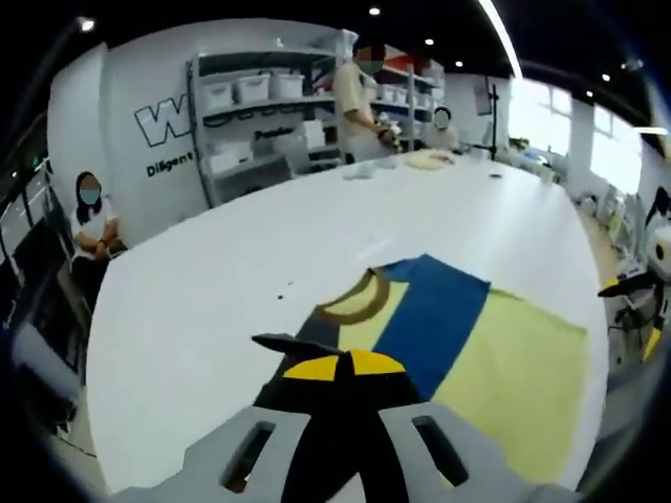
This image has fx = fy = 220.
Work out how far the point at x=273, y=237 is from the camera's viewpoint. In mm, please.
515mm.
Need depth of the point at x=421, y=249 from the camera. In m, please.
0.438m.
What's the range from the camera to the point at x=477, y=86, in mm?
1360mm.
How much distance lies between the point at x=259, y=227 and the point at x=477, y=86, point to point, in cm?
226.2cm.
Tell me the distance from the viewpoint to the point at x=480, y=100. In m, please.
1.396m.
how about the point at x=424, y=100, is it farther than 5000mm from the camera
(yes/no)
No.
